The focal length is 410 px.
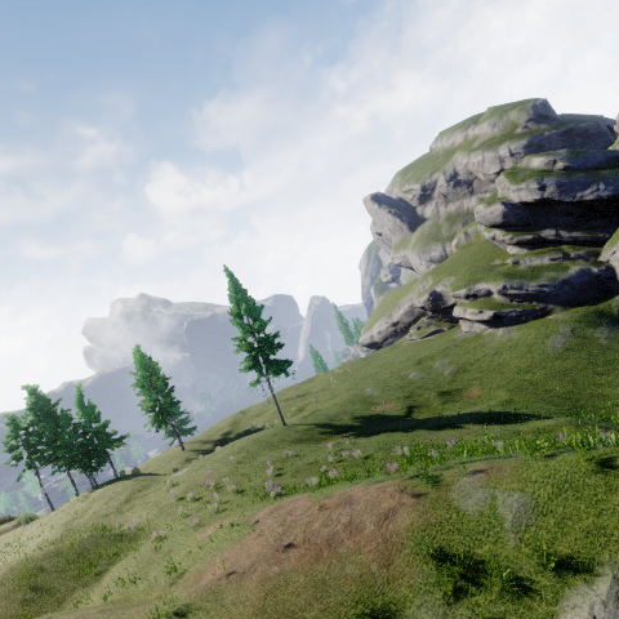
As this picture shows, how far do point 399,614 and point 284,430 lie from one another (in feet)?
85.8

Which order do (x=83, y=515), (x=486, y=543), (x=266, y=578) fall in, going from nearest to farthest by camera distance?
(x=486, y=543) < (x=266, y=578) < (x=83, y=515)

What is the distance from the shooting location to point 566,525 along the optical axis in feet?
32.8

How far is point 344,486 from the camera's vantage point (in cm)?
1662

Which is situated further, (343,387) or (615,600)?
(343,387)

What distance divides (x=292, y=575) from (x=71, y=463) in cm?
4222

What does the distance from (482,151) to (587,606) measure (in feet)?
233

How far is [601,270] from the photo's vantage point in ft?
131

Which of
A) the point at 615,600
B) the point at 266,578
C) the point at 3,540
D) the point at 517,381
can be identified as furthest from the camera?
the point at 3,540

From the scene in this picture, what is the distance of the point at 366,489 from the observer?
1485cm

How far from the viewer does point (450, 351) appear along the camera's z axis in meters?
43.6

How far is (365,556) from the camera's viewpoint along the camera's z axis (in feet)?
38.6

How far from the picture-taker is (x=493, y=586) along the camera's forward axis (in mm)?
9505

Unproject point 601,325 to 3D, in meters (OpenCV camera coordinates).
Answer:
(25.05, 1.46, 36.19)

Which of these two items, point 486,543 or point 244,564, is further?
point 244,564

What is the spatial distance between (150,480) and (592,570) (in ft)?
107

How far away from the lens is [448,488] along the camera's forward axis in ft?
42.2

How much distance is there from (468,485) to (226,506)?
13.6 metres

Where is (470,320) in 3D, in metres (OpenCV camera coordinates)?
(17.77, 1.30, 46.37)

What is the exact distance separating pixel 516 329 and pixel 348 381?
18295 mm

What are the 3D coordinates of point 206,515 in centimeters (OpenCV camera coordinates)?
(-536, 1075, 2093)

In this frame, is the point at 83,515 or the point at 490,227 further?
the point at 490,227

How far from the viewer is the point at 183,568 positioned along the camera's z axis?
15634 millimetres
